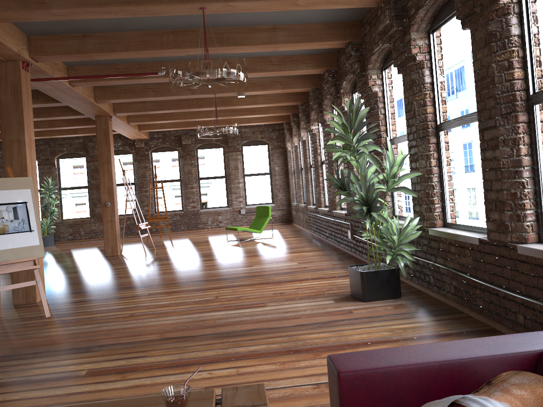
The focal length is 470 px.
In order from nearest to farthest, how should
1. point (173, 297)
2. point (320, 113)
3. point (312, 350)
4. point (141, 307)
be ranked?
1. point (312, 350)
2. point (141, 307)
3. point (173, 297)
4. point (320, 113)

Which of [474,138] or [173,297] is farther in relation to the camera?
[173,297]

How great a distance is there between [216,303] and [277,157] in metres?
10.6

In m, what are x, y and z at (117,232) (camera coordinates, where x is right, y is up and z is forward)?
(-3.40, -1.12, 10.35)

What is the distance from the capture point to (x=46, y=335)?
4.43 metres

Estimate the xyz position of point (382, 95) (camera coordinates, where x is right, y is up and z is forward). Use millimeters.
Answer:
(1472, 1148, 6254)

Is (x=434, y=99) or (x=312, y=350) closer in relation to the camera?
(x=312, y=350)

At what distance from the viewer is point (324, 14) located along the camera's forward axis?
601 centimetres

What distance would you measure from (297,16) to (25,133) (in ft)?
12.3

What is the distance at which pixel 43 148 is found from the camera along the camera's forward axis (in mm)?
14648

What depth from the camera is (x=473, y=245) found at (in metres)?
3.92

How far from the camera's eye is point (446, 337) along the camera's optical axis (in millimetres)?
3521

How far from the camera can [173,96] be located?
903 cm

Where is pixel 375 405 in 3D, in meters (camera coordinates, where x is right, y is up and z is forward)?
(0.35, -0.74, 1.56)

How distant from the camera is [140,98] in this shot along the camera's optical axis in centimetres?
902

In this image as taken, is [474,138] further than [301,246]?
No

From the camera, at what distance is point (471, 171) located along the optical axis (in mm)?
4201

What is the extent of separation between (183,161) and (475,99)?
40.6 ft

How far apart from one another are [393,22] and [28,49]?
177 inches

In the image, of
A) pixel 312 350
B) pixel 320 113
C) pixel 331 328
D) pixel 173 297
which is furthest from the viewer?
pixel 320 113

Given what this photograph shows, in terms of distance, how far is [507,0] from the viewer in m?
3.33

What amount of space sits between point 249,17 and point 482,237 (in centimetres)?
384

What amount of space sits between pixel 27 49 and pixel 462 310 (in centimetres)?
582
